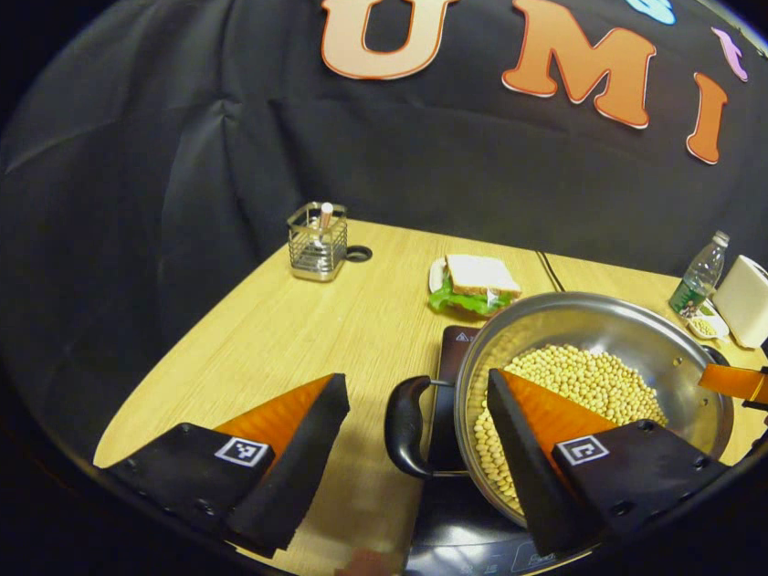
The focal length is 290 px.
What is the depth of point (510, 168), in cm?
58.1
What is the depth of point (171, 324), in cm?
50.9
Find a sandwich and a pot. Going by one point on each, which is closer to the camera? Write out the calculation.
Sandwich: pixel (472, 285), depth ~ 38.7 cm
Pot: pixel (590, 321), depth ~ 24.2 cm
Depths: 24.2 < 38.7
Closer to the camera: pot
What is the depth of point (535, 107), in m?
0.495
